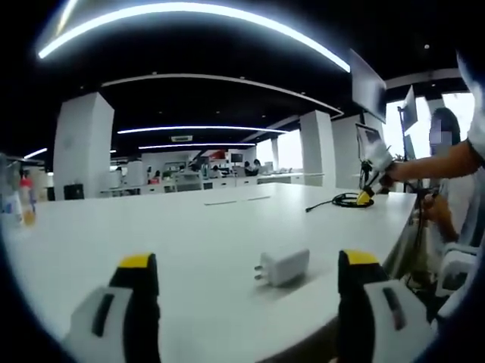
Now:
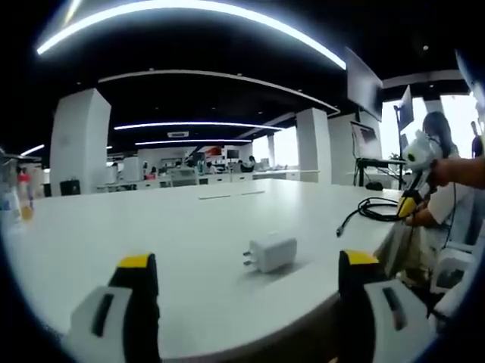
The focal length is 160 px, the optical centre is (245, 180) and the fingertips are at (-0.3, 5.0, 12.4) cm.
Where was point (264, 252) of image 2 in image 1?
[276, 266]
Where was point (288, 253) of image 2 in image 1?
[300, 265]
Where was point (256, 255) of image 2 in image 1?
[268, 268]
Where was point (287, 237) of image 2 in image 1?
[299, 248]
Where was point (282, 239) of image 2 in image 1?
[294, 251]
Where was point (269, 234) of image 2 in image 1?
[280, 246]
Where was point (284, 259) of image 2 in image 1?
[296, 271]
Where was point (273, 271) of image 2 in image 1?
[284, 285]
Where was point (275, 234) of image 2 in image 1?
[287, 246]
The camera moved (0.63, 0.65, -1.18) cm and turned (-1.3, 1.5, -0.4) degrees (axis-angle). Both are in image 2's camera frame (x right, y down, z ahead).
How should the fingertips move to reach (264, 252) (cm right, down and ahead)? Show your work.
In image 1: (276, 266)
Lens distortion: too large to triangulate
Depth ≈ 15.0 cm
Right of the camera ≈ 1.9 cm
Down from the camera ≈ 7.4 cm
Offset = (right, down, depth) - fingertips = (1.9, 7.4, 15.0) - (-0.3, 5.0, 12.4) = (2.2, 2.4, 2.6) cm
Between the fingers? no
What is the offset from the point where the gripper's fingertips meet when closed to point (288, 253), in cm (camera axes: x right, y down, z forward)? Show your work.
In image 1: (300, 265)
Lens distortion: too large to triangulate
Depth ≈ 16.2 cm
Right of the camera ≈ 4.8 cm
Down from the camera ≈ 8.3 cm
Offset = (right, down, depth) - fingertips = (4.8, 8.3, 16.2) - (-0.3, 5.0, 12.4) = (5.1, 3.3, 3.8) cm
Between the fingers? no
